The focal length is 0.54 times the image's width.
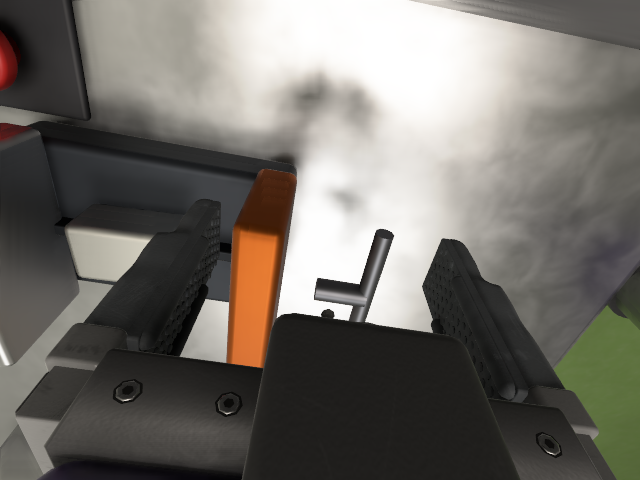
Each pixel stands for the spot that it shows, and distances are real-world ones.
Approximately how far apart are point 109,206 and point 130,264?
0.05 m

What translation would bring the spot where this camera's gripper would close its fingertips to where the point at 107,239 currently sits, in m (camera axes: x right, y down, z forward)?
(-0.158, -0.003, 0.100)

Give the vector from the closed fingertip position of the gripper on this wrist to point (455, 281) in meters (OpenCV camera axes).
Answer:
(0.046, 0.012, -0.029)

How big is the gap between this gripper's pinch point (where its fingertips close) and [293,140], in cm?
17.1

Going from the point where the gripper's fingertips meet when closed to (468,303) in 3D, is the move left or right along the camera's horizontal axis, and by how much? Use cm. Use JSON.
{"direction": "right", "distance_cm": 4.6}

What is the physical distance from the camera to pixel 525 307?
39.5 cm

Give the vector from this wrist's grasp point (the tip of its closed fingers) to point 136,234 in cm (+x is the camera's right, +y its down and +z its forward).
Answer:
(-13.7, -0.7, 10.0)

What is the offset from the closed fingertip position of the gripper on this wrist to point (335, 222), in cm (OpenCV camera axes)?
(1.1, -2.0, 18.6)

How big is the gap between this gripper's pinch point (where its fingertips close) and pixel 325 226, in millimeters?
190

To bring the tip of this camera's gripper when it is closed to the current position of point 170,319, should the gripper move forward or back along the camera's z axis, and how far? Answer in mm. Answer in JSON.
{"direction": "back", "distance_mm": 52}

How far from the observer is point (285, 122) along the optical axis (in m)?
0.29

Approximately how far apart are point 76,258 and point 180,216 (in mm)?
81

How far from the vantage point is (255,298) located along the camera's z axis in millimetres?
220

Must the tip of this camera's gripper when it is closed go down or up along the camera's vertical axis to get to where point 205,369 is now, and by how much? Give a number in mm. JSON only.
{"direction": "down", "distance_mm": 22}

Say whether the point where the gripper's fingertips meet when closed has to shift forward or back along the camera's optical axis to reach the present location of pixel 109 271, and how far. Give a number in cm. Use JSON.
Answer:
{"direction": "forward", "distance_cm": 11.6}

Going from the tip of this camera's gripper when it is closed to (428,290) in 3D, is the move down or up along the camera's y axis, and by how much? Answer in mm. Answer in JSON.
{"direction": "down", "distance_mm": 19}

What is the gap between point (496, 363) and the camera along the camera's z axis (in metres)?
0.10

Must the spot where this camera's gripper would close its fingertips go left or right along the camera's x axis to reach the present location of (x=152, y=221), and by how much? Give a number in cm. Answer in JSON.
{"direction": "left", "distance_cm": 13.3}

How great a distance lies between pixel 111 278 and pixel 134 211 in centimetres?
5.5

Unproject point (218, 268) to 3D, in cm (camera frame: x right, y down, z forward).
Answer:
(-9.2, 2.6, 32.2)
